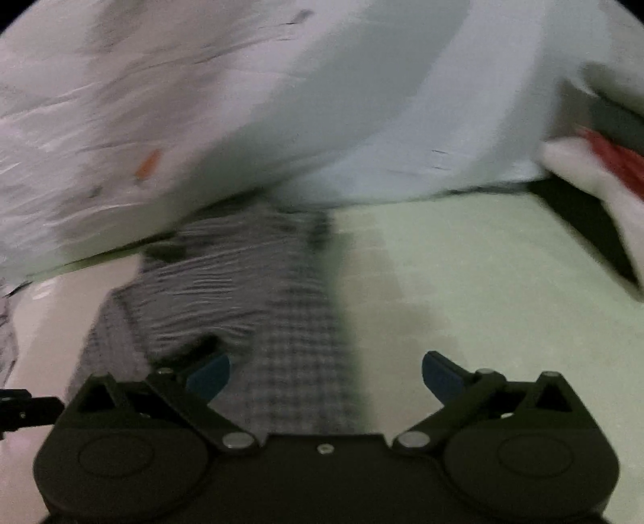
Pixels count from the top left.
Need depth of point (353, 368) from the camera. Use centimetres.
19.6 cm
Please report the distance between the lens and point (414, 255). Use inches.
11.5 in
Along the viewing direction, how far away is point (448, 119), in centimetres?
35.5 cm
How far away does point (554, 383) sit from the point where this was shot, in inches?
2.7 in
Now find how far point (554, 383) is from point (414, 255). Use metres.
0.232 m
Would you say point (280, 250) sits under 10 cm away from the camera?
no
